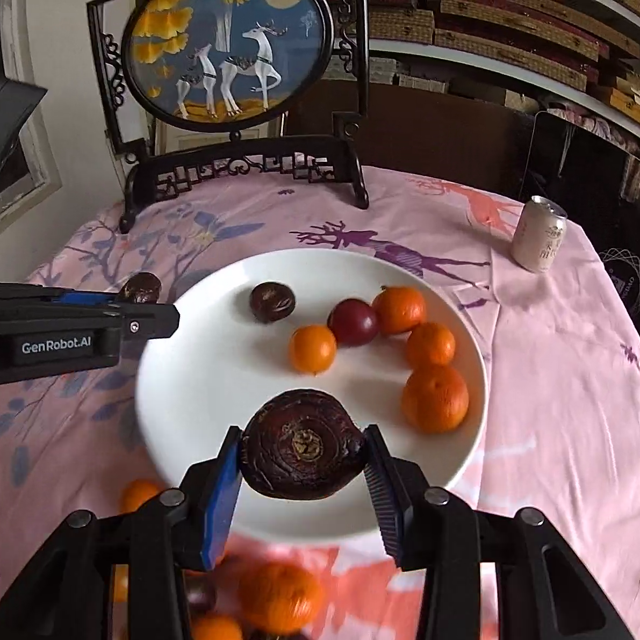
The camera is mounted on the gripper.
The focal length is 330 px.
Prompt: Of the statements the orange fruit at (434, 401) is nearer or the dark wrinkled fruit at (303, 447) is nearer, regarding closeness to the lens, which one holds?
Response: the dark wrinkled fruit is nearer

Prompt: If the white plate at (204, 379) were slid sideways to the nearer side edge of the photo, which edge would it reach, left or right?
Response: left

Prompt: If the gripper traveled in a straight line from the camera to each object, which trip would be shorter, the orange fruit at (434, 401) or the dark wrinkled fruit at (303, 447)?
Response: the dark wrinkled fruit

